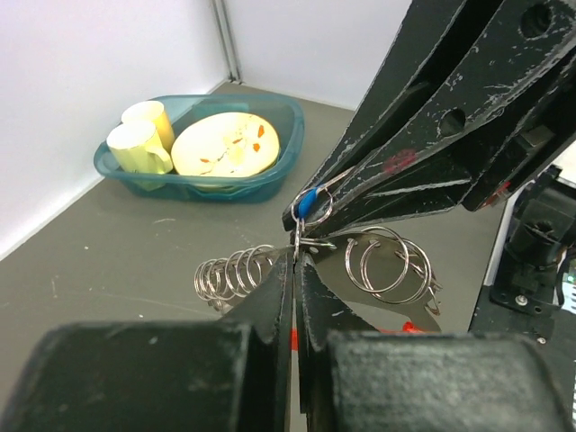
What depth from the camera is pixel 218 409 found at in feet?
0.098

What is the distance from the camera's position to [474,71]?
0.335 ft

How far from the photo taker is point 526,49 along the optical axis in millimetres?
91

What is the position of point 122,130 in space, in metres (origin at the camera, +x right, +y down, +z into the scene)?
(-0.297, -0.150, 0.611)

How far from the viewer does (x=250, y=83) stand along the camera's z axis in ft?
3.194

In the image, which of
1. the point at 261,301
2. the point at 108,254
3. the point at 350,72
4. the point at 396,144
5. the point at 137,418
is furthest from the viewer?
the point at 350,72

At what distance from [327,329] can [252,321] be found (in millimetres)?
17

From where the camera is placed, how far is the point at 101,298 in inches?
20.85

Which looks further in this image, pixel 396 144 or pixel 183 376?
pixel 396 144

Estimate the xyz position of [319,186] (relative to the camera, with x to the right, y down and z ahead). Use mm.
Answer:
(11, -12, 141)

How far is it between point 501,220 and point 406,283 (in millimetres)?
493

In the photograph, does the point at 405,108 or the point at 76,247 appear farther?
the point at 76,247

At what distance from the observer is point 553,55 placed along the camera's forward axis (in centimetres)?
8.7

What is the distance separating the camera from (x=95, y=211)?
25.82 inches

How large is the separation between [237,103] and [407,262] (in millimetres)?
651

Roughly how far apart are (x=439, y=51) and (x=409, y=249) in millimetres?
72

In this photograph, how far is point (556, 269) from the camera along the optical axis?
47.2cm
